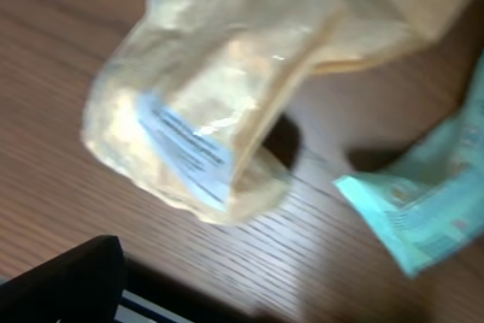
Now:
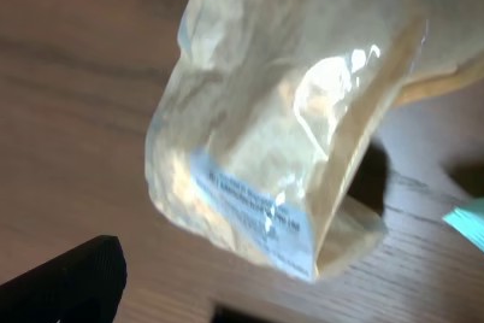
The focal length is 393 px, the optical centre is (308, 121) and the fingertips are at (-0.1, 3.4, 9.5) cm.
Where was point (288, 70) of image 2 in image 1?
[241, 32]
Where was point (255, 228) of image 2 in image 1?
[185, 159]
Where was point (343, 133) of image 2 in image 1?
[272, 87]
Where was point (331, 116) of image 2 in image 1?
[266, 73]
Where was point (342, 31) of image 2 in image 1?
[287, 11]
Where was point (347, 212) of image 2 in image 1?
[262, 159]
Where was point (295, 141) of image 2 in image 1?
[234, 89]
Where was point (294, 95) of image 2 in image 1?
[241, 53]
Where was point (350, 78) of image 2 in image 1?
[286, 47]
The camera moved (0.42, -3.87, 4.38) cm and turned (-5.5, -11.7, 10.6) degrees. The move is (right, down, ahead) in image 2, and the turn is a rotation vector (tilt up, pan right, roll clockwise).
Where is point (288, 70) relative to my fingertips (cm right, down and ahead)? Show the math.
Match in image 1: (241, 32)
Lens distortion: small
Corrected for the turn = (241, 32) rotated by (5.5, 11.7, -10.6) degrees = (302, 0)
Disparity in y = 0 - 70 = -70 px
Pixels from centre = 0 - 121 = -121 px
Depth = (focal length * move down - pixels from centre * move ahead) / disparity = (393 * (-3.87) - (-121) * 4.38) / (-70) = (-1520.91 - (-529.98)) / (-70) = -990.93 / (-70) = 14.2 cm
Right of the camera = (x - centre x) * depth / focal length = (288 - 308) * 14.2 / 393 = -0.7 cm
Down from the camera = (y - centre y) * depth / focal length = (70 - 121) * 14.2 / 393 = -1.8 cm
Offset = (right, down, depth) - fingertips = (-0.7, -1.8, 14.2) - (-0.1, 3.4, 9.5) = (-0.6, -5.2, 4.7) cm
If I closed now, would that point be between the fingertips? no
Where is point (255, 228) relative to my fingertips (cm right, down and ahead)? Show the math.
Match in image 1: (185, 159)
Lens distortion: small
Corrected for the turn = (185, 159) rotated by (5.5, 11.7, -10.6) degrees = (274, 134)
Disparity in y = 134 - 228 = -94 px
Pixels from centre = 134 - 121 = 13 px
Depth = (focal length * move down - pixels from centre * move ahead) / disparity = (393 * (-3.87) - 13 * 4.38) / (-94) = (-1520.91 - 56.94) / (-94) = -1577.85 / (-94) = 16.8 cm
Right of the camera = (x - centre x) * depth / focal length = (255 - 308) * 16.8 / 393 = -2.3 cm
Down from the camera = (y - centre y) * depth / focal length = (228 - 121) * 16.8 / 393 = 4.6 cm
Offset = (right, down, depth) - fingertips = (-2.3, 4.6, 16.8) - (-0.1, 3.4, 9.5) = (-2.2, 1.2, 7.3) cm
If I closed now, would that point be between the fingertips? no
